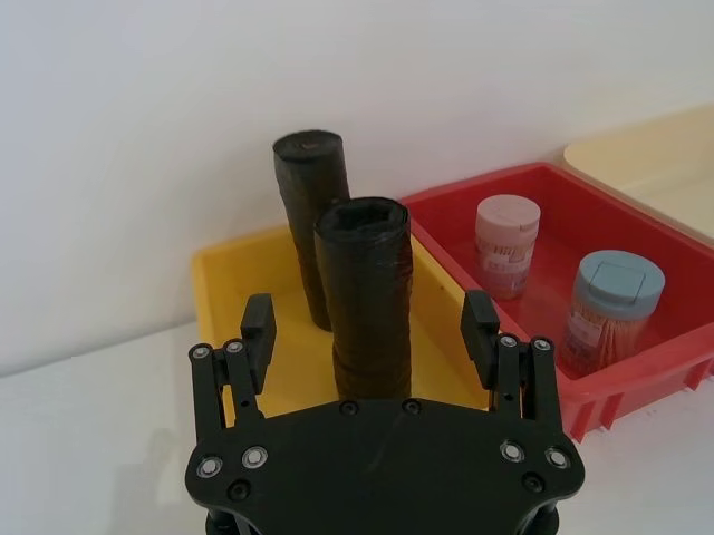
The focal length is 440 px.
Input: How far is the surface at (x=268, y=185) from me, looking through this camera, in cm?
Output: The surface at (x=268, y=185) sits about 36.9 cm away.
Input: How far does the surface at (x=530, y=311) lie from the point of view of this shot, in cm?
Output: 39.2 cm or so.
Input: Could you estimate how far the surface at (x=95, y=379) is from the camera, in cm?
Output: It's about 35.8 cm away.
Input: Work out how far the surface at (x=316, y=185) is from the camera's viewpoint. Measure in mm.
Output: I'd estimate 292 mm.
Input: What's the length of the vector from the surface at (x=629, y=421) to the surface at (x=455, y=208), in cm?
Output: roughly 23.7 cm
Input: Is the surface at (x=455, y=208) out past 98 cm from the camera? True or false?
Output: False
